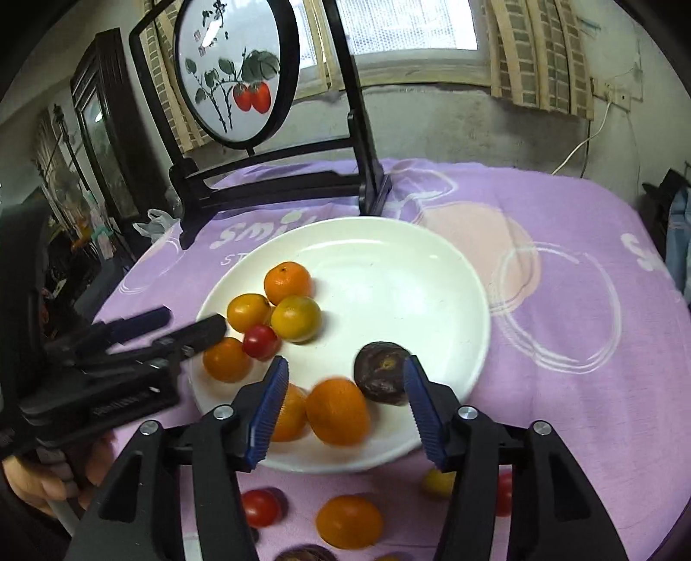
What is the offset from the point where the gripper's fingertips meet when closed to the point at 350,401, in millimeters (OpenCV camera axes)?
(1, 24, 12)

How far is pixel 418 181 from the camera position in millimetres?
373

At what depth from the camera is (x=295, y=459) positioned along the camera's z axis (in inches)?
5.45

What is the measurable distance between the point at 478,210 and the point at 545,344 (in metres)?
0.18

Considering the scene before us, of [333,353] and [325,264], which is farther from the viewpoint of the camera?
[325,264]

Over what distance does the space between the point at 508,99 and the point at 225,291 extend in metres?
0.82

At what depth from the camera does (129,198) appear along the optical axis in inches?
42.22

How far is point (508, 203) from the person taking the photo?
0.936 feet

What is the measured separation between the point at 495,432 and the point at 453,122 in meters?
0.94

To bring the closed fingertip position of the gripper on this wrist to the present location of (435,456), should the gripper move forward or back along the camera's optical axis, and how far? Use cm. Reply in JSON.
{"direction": "back", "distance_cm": 6.0}

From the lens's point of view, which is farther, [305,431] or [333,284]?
[333,284]

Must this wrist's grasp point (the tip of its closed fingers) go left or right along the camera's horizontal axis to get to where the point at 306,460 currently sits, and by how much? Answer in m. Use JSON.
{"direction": "left", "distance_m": 0.025}

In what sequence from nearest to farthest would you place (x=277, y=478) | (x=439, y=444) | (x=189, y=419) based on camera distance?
(x=439, y=444), (x=277, y=478), (x=189, y=419)

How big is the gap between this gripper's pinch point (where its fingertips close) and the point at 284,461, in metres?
0.07

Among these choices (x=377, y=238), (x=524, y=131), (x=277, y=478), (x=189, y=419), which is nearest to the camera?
(x=277, y=478)

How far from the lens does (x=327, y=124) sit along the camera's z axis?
2.742 ft

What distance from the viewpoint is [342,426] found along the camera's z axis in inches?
5.49

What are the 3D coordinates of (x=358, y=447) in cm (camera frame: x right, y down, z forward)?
(0.7, 9.3, 14.4)

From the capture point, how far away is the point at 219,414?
7.2 cm

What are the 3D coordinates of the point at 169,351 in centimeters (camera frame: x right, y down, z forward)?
(-8.6, 2.7, 10.5)

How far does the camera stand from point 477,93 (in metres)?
0.59

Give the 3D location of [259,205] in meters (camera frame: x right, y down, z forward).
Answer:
(-0.142, -0.146, 0.401)

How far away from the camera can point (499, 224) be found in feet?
0.84

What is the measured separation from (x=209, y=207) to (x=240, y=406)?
0.47m

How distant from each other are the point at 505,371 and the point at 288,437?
0.529 ft

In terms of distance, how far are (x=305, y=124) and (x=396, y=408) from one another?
1014 mm

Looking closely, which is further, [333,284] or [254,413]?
[333,284]
